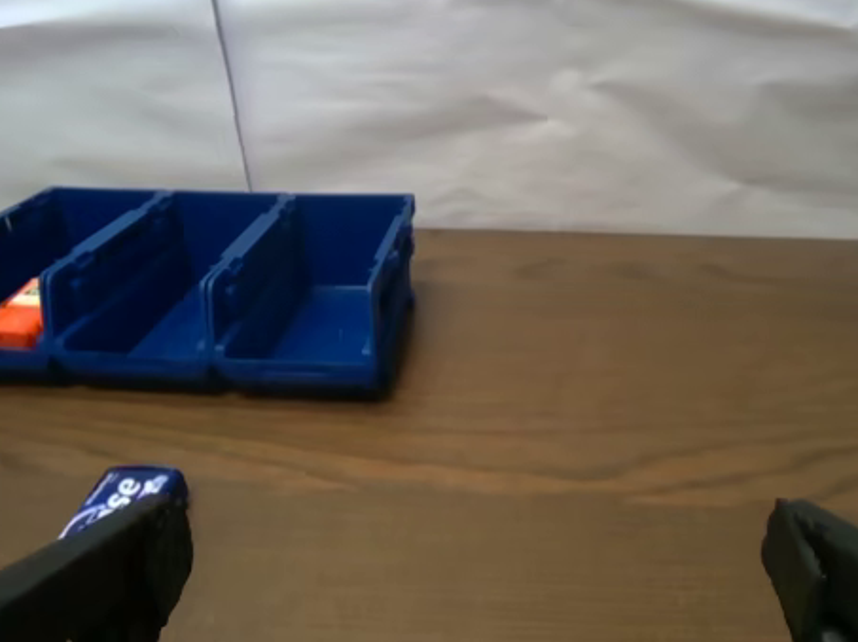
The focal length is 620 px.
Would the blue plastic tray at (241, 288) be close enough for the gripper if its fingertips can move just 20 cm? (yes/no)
No.
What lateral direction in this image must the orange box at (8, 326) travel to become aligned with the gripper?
right
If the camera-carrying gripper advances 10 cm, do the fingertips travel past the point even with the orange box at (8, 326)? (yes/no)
No.
